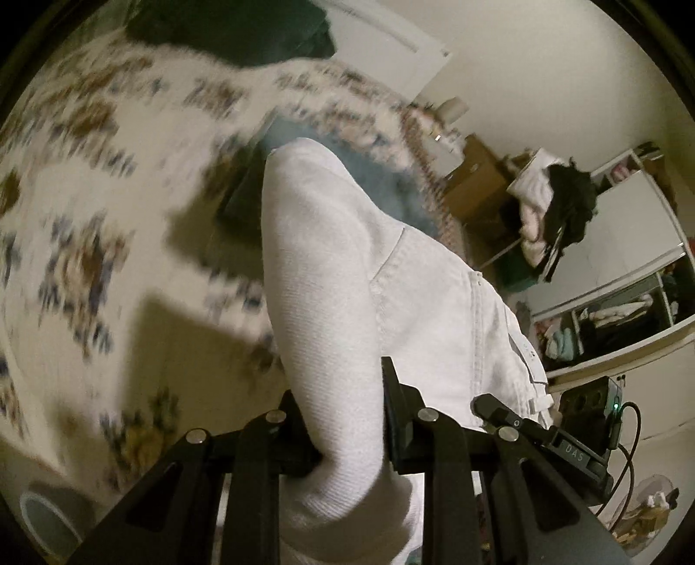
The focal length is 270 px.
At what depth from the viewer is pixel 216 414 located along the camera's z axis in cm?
32.2

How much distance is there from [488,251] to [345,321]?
93.95 inches

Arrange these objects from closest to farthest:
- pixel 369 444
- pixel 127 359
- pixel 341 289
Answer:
1. pixel 369 444
2. pixel 341 289
3. pixel 127 359

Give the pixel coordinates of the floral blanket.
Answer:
[87,217]

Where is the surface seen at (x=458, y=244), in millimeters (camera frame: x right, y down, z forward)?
(843, -378, 1897)

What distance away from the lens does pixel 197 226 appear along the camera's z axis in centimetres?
39.5

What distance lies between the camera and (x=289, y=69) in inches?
29.39

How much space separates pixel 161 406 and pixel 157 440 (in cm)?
5.3

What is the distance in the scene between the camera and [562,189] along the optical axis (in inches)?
45.73

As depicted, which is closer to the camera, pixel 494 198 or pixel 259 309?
pixel 259 309

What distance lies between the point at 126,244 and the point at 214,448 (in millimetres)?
418

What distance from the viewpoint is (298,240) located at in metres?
0.106

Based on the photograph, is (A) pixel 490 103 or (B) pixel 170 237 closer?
(B) pixel 170 237

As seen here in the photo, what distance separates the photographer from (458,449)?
0.196 feet

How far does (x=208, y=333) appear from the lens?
35.6 cm

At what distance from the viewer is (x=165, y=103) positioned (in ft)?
1.342

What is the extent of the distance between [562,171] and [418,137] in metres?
1.011

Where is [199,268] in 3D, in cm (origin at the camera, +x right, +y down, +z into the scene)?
(-23.9, -4.1, 37.6)
